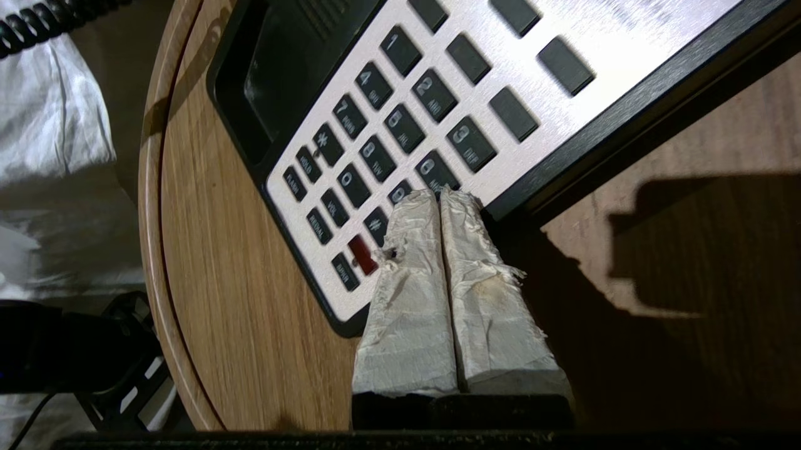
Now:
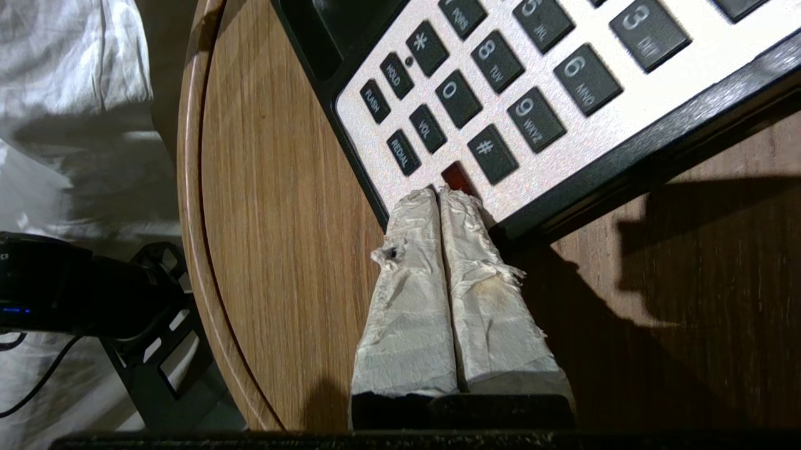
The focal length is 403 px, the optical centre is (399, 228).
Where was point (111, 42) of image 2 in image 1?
[72, 111]
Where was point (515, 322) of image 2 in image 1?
on the gripper
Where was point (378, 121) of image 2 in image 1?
[298, 200]
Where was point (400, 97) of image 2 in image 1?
[313, 182]
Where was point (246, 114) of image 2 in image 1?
[199, 182]
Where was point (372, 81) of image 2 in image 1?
[291, 167]
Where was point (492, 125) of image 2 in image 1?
[379, 208]
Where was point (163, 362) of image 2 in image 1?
[141, 410]
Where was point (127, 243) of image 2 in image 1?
[98, 295]
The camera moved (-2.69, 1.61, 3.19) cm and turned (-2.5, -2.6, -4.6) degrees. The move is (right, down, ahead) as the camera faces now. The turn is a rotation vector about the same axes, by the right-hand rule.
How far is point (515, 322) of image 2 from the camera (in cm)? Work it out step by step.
Same point in image 1: it moves with the camera, so can't triangulate
Depth by eye: about 8.1 cm
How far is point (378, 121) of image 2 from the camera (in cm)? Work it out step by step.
Same point in image 1: (298, 200)
Lens distortion: small
Without the rotation = (298, 200) rotated by (2.5, 2.6, 4.6) degrees = (320, 175)
Disparity in x = 320 - 378 = -58 px
Pixels from centre = 320 - 399 = -79 px
Depth = (focal length * move right - pixels from centre * move ahead) / disparity = (403 * (-2.69) - (-79) * 3.19) / (-58) = (-1084.07 - (-252.01)) / (-58) = -832.06 / (-58) = 14.3 cm
